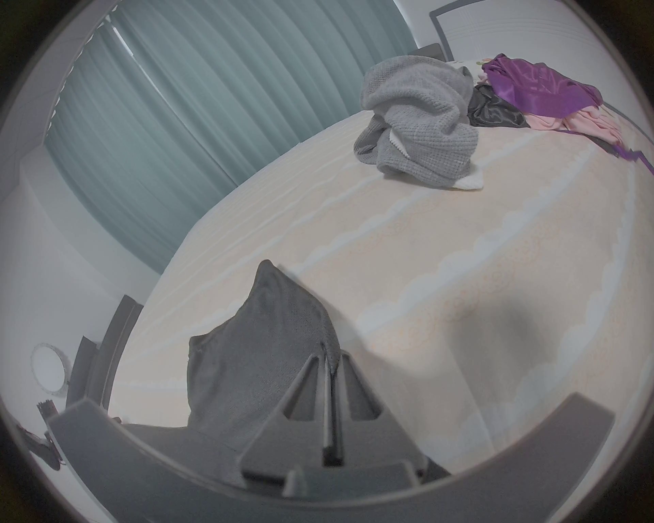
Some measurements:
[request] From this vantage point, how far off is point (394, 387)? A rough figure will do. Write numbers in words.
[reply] Seven centimetres.
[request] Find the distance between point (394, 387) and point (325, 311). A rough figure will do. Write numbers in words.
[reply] Six centimetres.
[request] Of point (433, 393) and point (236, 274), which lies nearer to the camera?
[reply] Point (433, 393).
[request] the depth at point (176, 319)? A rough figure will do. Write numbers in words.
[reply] Twenty-five centimetres.
